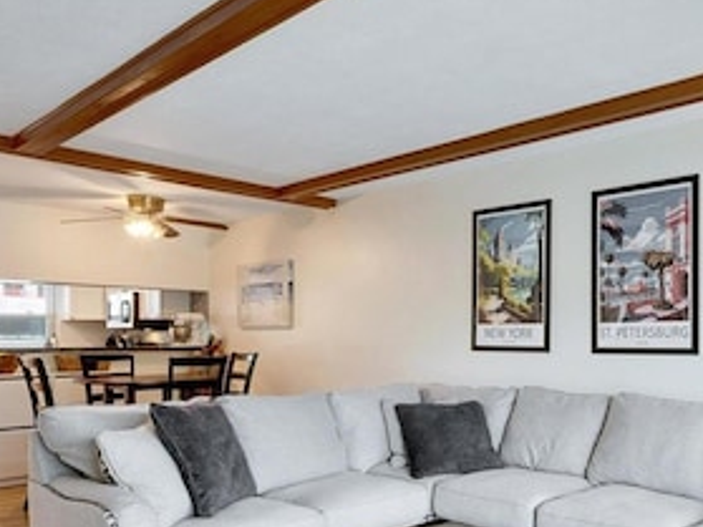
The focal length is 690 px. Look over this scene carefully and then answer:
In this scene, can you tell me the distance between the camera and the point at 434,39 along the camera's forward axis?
9.34 ft

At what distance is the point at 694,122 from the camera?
350 centimetres

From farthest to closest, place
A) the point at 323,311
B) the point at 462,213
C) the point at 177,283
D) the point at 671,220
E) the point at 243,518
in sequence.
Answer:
1. the point at 177,283
2. the point at 323,311
3. the point at 462,213
4. the point at 671,220
5. the point at 243,518

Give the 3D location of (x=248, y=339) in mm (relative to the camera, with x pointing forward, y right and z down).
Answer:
(7149, -939, 767)

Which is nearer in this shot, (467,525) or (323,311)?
(467,525)

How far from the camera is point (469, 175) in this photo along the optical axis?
192 inches

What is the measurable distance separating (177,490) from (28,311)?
14.3ft

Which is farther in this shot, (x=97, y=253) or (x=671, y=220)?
(x=97, y=253)

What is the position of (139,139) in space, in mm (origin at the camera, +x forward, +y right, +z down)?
(4616, -1200, -721)

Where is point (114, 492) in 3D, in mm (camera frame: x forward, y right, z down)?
(2818, -859, 880)

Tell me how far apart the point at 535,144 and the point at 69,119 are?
8.29ft

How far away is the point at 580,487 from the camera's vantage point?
3134 millimetres

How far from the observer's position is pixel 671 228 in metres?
3.54

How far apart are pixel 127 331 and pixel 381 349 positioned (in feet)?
9.90

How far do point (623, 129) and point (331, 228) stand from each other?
2.95 meters

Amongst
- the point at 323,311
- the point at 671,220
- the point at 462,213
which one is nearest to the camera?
the point at 671,220

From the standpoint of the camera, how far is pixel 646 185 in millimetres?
3694

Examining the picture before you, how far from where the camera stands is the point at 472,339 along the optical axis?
474cm

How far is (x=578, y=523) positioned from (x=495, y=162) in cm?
260

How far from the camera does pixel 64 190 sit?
6073 millimetres

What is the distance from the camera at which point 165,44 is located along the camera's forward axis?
120 inches

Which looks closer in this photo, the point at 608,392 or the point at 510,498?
the point at 510,498

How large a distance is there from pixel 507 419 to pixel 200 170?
2.91 meters
